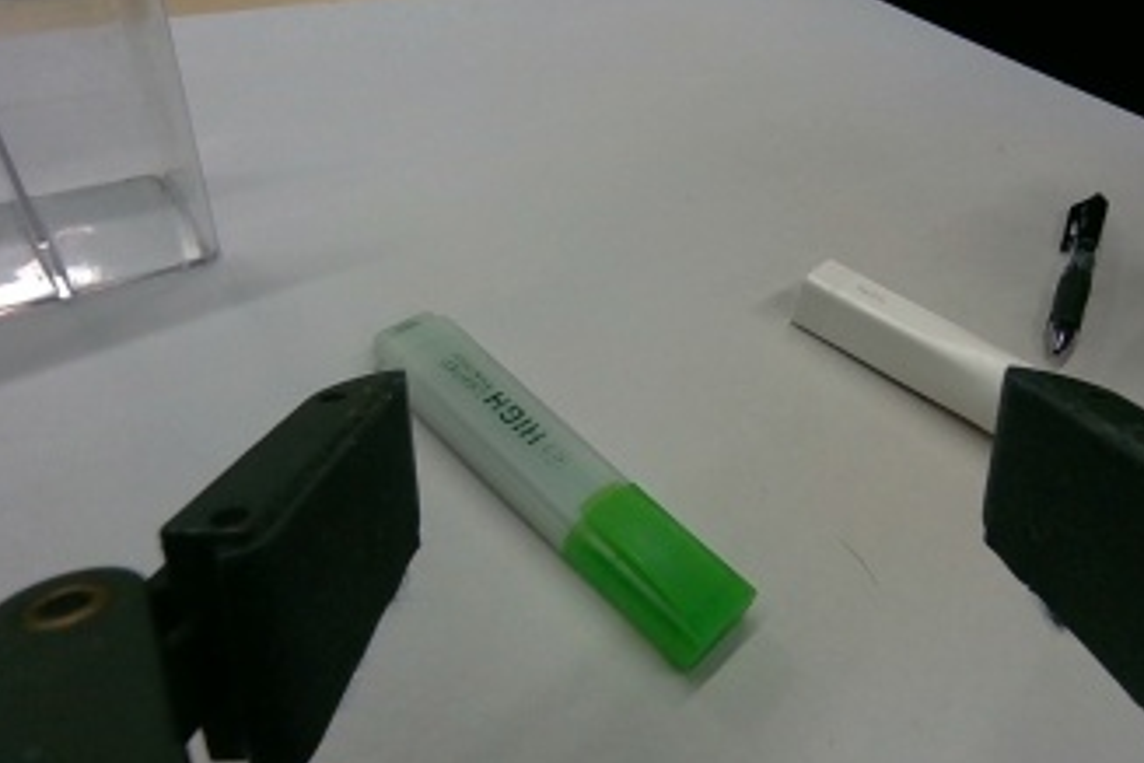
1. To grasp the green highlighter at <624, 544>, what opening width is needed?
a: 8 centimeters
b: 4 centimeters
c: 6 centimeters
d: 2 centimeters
d: 2 centimeters
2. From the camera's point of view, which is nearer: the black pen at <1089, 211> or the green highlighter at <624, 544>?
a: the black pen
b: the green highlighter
b: the green highlighter
